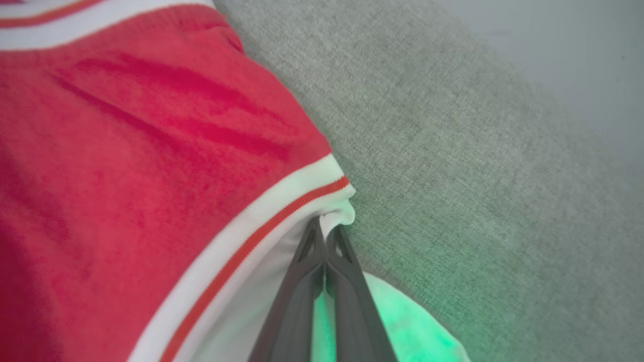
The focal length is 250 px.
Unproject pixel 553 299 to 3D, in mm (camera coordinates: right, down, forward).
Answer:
(93, 40, 96)

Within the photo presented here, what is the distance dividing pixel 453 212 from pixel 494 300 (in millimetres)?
38

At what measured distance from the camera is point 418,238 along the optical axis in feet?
0.32

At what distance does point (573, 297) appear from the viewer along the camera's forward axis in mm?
96

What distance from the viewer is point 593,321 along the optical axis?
0.09m

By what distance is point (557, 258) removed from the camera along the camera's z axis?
3.88 inches

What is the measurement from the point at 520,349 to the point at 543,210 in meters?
0.06

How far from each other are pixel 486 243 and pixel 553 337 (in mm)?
45

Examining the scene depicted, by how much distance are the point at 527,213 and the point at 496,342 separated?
5.3 cm

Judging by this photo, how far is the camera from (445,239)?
9.9 centimetres

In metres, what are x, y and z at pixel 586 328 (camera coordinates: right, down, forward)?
(0.107, 0.052, 0.094)

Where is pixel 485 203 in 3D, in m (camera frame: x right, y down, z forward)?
(0.068, 0.002, 0.102)

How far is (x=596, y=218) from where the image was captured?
10.2cm

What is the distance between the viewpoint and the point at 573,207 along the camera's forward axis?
10.3 centimetres

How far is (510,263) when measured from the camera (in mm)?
98

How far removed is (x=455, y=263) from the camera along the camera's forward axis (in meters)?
0.10
